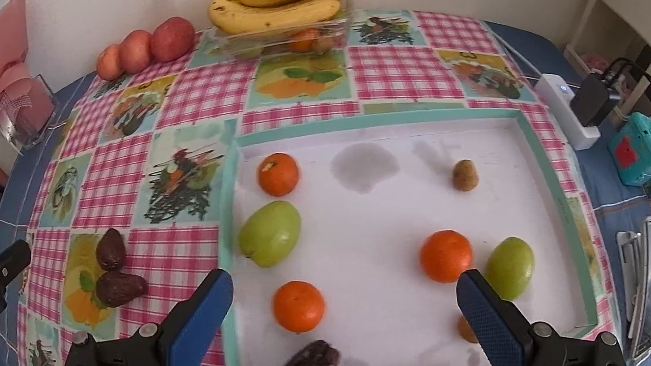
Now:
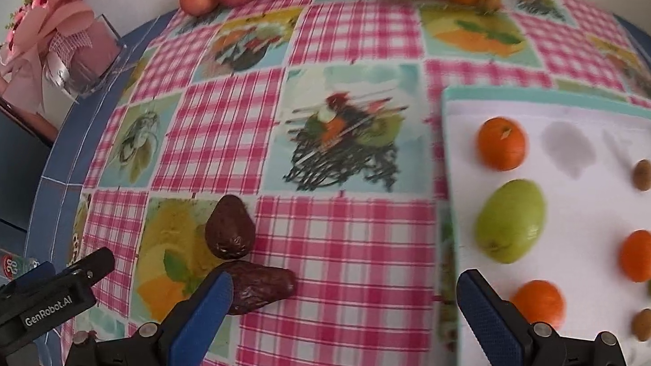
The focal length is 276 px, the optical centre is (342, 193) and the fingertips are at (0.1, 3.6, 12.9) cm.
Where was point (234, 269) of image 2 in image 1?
[108, 275]
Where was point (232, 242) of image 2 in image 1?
[108, 258]
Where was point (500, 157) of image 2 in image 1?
[269, 186]
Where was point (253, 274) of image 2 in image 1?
[118, 278]
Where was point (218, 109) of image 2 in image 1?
[112, 166]
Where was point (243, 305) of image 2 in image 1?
[113, 298]
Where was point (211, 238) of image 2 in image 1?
[99, 257]
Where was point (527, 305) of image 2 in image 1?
[280, 302]
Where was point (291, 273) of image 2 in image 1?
[142, 278]
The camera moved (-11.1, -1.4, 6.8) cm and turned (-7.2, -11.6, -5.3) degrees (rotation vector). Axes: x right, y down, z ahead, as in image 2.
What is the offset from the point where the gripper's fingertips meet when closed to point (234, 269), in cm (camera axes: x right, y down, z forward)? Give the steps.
In image 1: (108, 275)
Lens distortion: too large to triangulate
Depth by eye: about 15.1 cm
Right of the camera: about -6.5 cm
Down from the camera: about 4.5 cm
Offset = (right, down, depth) - fingertips = (-6.5, 4.5, 15.1) - (0.1, 3.6, 12.9) = (-6.6, 0.9, 2.2) cm
Would closing now pinch that exact spot? no
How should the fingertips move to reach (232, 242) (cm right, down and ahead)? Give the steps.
In image 1: (108, 258)
Lens distortion: too large to triangulate
Depth by eye: about 15.7 cm
Right of the camera: about -6.8 cm
Down from the camera: about 2.9 cm
Offset = (right, down, depth) - fingertips = (-6.8, 2.9, 15.7) - (0.1, 3.6, 12.9) = (-6.9, -0.7, 2.8) cm
Would closing now pinch that exact spot? no
